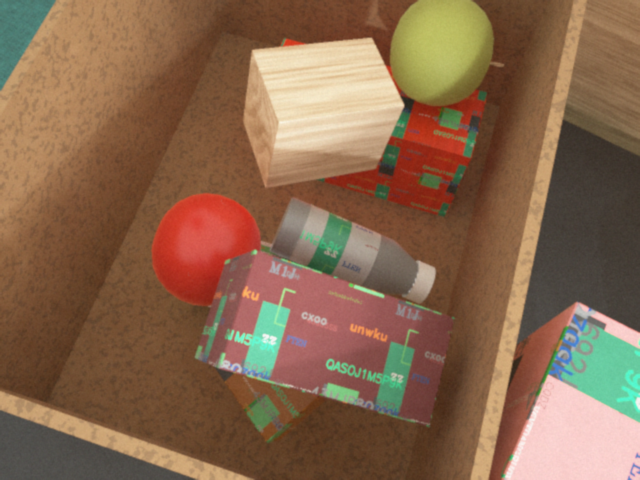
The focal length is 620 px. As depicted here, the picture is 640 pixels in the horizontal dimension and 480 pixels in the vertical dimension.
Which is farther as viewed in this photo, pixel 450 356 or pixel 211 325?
pixel 450 356

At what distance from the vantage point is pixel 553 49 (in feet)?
1.29

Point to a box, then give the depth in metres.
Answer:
(325, 337), 0.328 metres

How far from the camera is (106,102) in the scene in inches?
17.59

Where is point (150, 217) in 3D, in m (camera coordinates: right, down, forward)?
(-0.151, -0.020, 0.555)

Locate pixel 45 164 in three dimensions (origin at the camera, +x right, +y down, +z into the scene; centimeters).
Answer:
(-17.4, -4.8, 39.5)

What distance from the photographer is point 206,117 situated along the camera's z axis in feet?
1.95

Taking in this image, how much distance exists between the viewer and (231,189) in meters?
0.57

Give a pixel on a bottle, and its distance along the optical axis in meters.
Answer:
(350, 252), 0.447 meters

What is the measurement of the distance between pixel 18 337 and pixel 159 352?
0.380 feet

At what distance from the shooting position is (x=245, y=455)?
48.1 centimetres

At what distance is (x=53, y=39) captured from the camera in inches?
14.40

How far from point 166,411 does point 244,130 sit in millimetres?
262

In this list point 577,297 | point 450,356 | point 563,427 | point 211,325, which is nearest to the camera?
point 563,427

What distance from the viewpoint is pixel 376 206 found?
561mm

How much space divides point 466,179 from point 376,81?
0.20 m

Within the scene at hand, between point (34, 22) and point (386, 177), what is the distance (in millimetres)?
1660

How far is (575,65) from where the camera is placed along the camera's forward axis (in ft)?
1.91

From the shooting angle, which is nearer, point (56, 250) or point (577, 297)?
point (56, 250)
